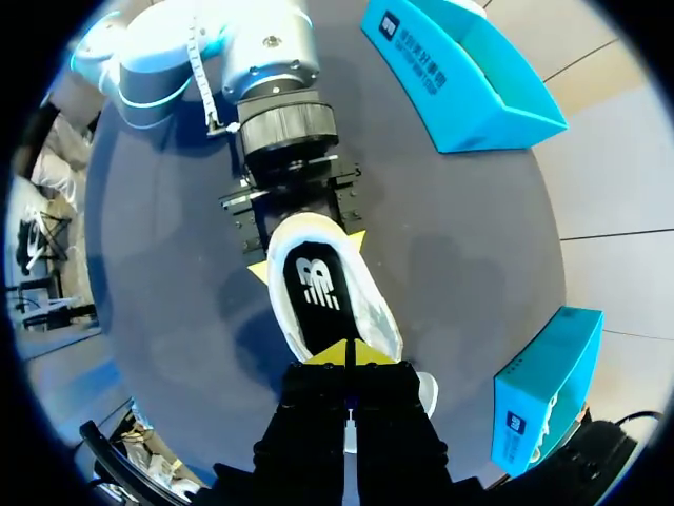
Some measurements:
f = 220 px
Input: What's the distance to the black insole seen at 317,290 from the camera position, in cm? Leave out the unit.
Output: 21.4
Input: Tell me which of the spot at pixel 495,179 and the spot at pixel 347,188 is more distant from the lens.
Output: spot at pixel 495,179
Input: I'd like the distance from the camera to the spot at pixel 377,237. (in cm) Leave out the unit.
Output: 27.1
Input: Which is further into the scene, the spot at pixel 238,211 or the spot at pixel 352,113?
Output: spot at pixel 352,113
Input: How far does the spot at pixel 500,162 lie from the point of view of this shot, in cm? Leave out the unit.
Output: 32.6
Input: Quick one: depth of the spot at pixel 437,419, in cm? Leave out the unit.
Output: 28.7
